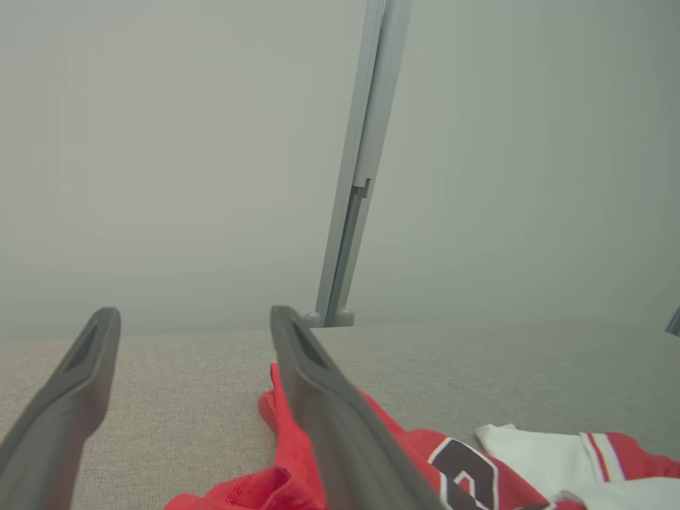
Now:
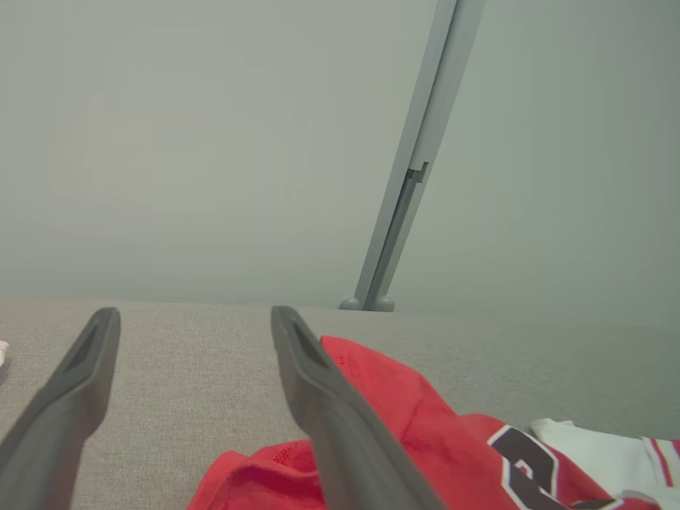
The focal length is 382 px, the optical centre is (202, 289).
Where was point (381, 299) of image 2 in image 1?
[341, 310]
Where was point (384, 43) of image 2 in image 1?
[317, 72]
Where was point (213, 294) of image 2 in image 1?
[178, 320]
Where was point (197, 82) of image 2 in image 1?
[142, 118]
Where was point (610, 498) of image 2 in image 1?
[546, 502]
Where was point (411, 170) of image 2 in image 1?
[355, 186]
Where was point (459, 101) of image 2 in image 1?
[393, 120]
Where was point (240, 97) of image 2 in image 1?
[185, 129]
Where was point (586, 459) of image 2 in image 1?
[526, 463]
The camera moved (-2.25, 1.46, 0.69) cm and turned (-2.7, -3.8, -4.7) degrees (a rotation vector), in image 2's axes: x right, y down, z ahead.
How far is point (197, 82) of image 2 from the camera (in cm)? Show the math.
Same point in image 1: (142, 118)
Lens distortion: small
With the camera's turn undone = (142, 118) rotated by (2.7, 3.8, 4.7) degrees = (182, 94)
Shift in x = 182 - 197 = -15 px
Pixels from centre = 182 - 202 = -20 px
Depth = (focal length × move right - pixels from centre × move ahead) / shift = (382 × (-2.25) - (-20) × 0.69) / (-15) = (-859.5 - (-13.8)) / (-15) = -845.7 / (-15) = 56.4 cm
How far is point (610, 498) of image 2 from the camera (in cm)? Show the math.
Same point in image 1: (546, 502)
Lens distortion: too large to triangulate
Depth ≈ 18.8 cm
